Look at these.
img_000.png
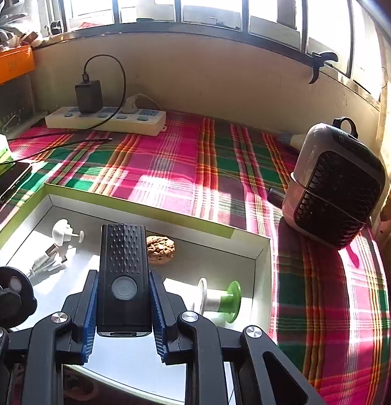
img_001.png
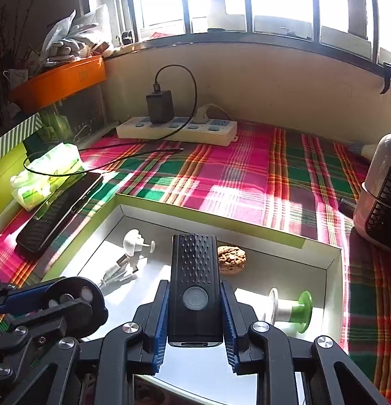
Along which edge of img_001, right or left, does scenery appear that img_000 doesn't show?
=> left
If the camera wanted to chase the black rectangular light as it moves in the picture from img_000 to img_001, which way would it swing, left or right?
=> right
